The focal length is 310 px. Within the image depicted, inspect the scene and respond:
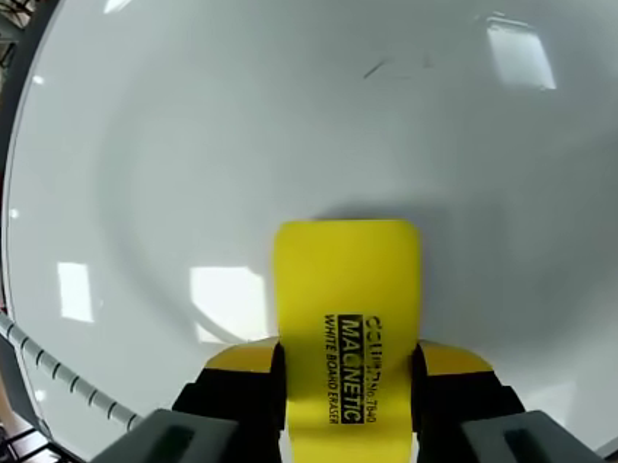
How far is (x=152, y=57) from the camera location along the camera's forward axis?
0.158m

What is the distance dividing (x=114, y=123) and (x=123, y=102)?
0.046 ft

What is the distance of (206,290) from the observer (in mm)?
143

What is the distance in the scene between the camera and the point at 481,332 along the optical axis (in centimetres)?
12.1

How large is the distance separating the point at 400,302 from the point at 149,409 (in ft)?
0.547

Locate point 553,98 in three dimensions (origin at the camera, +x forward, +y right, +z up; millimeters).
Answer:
(117, 132, 72)

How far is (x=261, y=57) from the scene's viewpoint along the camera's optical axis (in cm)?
14.4

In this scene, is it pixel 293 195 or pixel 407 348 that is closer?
pixel 407 348

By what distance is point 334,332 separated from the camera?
0.097 m

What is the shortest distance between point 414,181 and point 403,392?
88 millimetres

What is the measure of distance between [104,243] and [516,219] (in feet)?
0.735

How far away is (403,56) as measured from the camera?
5.19 inches

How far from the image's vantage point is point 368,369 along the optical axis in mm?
95

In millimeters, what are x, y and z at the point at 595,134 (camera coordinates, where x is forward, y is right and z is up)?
(111, 162, 53)

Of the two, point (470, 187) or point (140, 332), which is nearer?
point (470, 187)

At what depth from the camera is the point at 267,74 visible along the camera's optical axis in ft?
0.469

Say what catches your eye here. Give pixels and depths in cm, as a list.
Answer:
- yellow eraser (350, 335): 9.6 cm

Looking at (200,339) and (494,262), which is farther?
(200,339)
